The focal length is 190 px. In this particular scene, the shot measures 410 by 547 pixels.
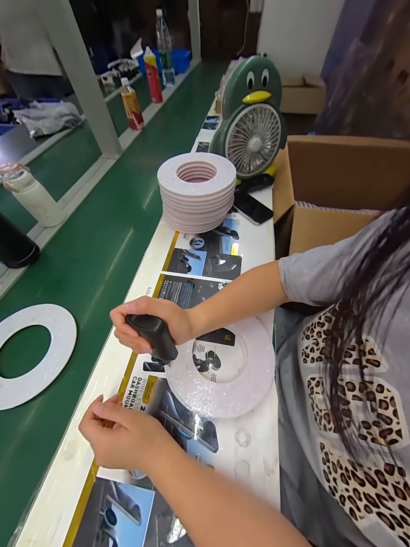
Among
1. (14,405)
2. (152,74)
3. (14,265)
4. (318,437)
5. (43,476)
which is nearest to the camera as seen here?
(318,437)

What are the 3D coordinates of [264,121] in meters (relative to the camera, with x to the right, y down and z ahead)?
(0.179, -0.458, 0.574)

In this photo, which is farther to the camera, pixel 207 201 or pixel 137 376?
pixel 207 201

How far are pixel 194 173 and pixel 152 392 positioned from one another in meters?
0.534

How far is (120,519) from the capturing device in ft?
0.845

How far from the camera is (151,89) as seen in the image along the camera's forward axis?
1213 mm

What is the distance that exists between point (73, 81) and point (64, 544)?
1124 mm

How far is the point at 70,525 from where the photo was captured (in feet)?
0.840

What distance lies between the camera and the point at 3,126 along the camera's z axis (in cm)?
113.1

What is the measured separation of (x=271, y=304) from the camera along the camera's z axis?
0.366 m

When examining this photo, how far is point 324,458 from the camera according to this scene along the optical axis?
24.0 centimetres

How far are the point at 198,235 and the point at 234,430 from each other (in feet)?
1.435

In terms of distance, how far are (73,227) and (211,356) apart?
57.0 centimetres

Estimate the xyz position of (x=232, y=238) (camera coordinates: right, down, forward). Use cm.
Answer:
(7.8, -9.8, 53.6)

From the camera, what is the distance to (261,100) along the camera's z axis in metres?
0.504

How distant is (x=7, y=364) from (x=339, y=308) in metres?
0.589

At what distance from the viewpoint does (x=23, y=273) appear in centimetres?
50.2

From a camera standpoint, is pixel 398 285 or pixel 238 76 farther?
pixel 238 76

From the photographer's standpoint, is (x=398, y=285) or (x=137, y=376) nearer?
(x=398, y=285)

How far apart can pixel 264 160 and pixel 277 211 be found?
6.82 inches

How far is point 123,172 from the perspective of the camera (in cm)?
69.9

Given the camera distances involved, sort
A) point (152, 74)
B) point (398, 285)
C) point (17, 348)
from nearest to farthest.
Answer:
1. point (398, 285)
2. point (17, 348)
3. point (152, 74)

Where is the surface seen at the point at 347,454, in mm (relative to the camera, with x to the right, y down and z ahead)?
(156, 197, 208)
